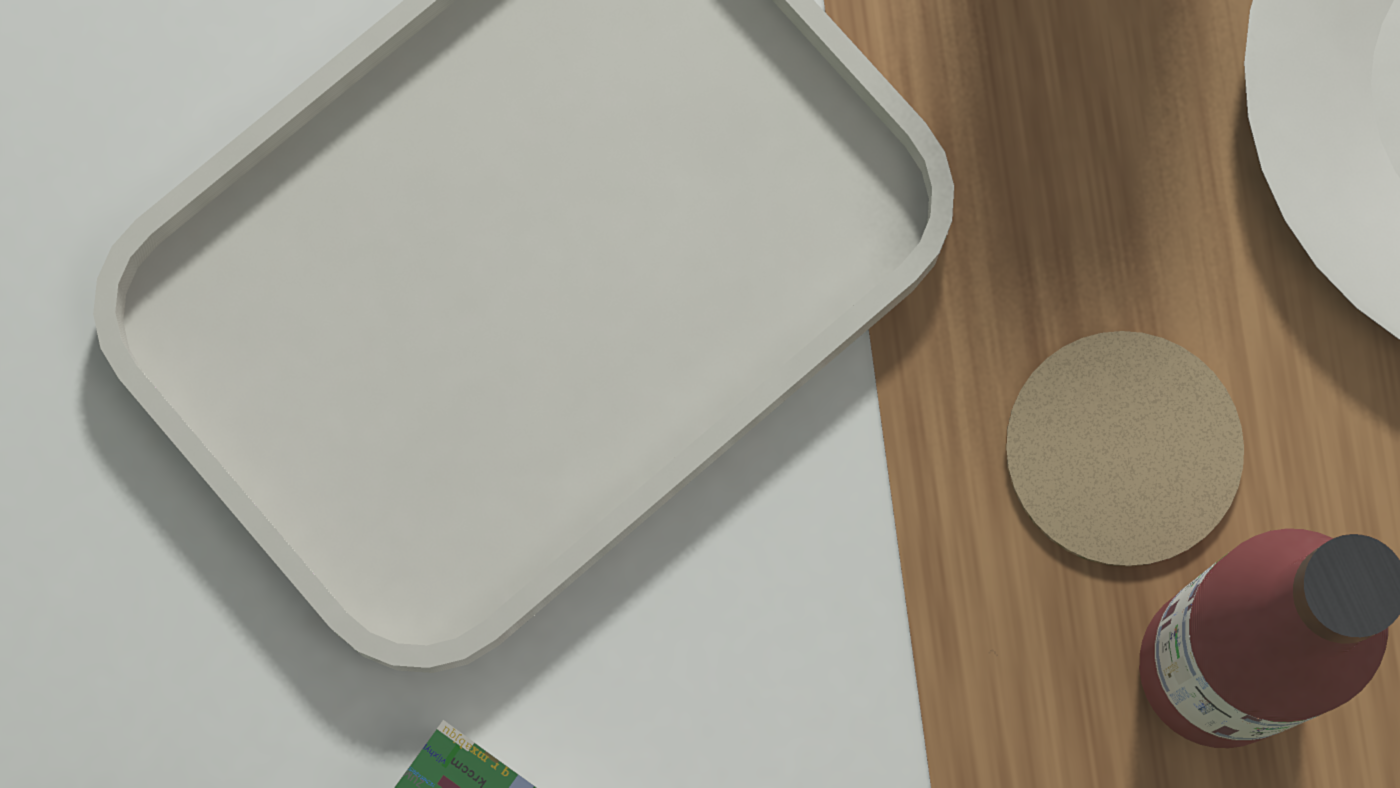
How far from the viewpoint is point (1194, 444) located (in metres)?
1.137

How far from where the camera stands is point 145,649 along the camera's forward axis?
1.127 metres

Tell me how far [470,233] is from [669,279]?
0.076 metres

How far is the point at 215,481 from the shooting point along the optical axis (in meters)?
1.118

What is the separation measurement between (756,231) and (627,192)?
5.0cm

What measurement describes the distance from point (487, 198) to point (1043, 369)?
214mm

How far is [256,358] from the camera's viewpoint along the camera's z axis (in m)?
1.143

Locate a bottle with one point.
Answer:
[1271, 636]

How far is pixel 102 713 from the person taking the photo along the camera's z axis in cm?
112.3

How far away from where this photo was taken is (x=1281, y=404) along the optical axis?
3.752 ft

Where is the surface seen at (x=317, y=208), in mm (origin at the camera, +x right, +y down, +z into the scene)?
(-141, -69, 1153)

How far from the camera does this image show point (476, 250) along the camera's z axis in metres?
1.151

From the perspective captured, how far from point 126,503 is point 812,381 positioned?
0.255 meters

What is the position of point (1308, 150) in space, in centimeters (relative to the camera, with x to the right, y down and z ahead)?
(22.4, -9.0, 114.7)

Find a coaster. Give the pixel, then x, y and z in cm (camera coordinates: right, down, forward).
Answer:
[1124,449], at (15.5, 2.0, 113.6)

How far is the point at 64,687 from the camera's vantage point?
1125 millimetres
